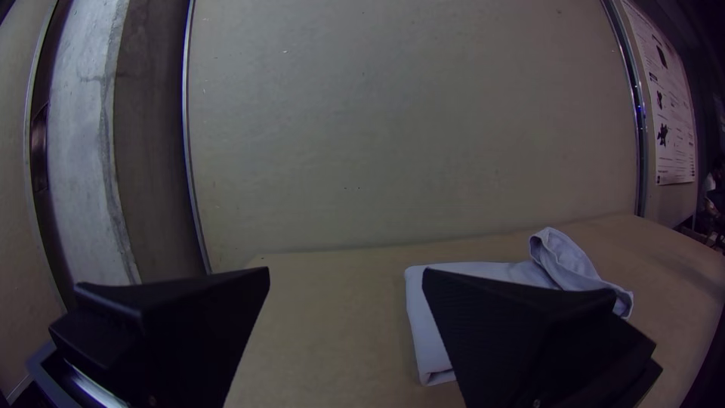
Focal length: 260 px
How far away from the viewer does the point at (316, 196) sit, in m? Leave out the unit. 0.577
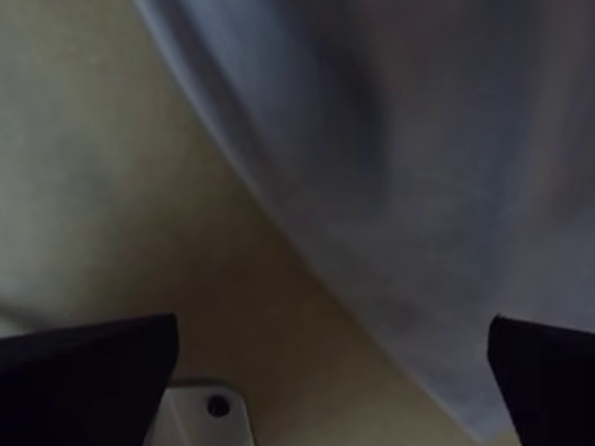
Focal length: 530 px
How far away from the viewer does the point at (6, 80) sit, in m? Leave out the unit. 0.119
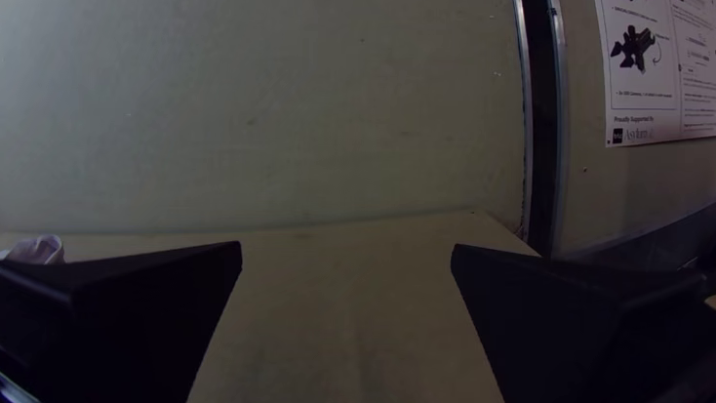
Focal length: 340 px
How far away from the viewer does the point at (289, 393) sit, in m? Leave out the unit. 0.223
